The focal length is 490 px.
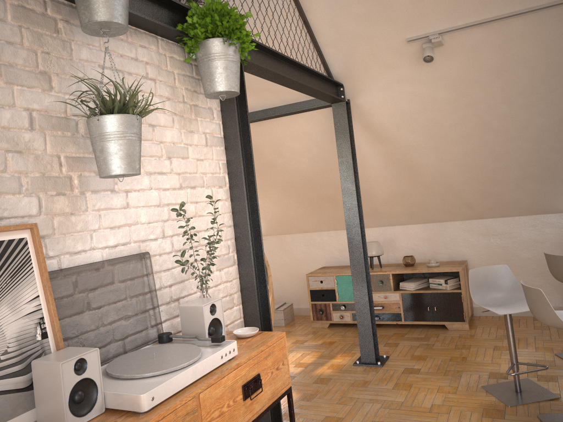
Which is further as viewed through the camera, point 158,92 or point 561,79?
point 561,79

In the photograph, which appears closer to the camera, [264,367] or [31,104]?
[31,104]

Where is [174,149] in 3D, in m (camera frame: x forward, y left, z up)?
(2.28, 0.50, 0.19)

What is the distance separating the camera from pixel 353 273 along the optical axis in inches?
171

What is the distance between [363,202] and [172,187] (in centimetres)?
371

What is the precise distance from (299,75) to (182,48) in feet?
4.44

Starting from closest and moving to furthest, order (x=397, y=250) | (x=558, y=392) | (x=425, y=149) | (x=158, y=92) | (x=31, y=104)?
(x=31, y=104)
(x=158, y=92)
(x=558, y=392)
(x=425, y=149)
(x=397, y=250)

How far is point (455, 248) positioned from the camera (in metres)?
5.59

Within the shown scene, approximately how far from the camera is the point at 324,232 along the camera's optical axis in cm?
630

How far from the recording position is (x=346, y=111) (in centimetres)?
435

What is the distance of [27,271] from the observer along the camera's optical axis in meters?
1.49

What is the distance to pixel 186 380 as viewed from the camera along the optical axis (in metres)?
1.54

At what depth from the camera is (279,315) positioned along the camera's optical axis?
19.7ft

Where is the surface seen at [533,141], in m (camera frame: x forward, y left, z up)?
(4.42, -2.28, 0.44)

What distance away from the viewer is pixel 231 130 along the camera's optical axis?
8.69ft

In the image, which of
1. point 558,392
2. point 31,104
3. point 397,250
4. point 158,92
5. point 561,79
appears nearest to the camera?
point 31,104

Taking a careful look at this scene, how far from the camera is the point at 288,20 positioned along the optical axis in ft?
11.7

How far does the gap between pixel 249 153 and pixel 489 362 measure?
2831 millimetres

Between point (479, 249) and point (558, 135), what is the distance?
1.65 m

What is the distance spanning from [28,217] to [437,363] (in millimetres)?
3640

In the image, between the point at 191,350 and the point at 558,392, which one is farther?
the point at 558,392

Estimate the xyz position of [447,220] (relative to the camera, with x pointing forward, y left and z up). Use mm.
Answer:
(5598, -1911, -348)

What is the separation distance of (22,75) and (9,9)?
217 millimetres
